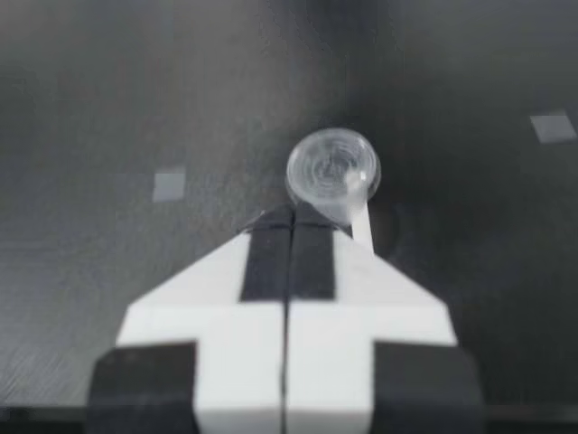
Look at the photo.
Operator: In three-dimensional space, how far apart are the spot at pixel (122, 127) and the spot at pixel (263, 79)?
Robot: 9.6 cm
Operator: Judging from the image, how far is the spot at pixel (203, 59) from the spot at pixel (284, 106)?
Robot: 7.8 cm
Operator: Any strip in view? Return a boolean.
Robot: true
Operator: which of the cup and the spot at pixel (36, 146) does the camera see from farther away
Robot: the spot at pixel (36, 146)
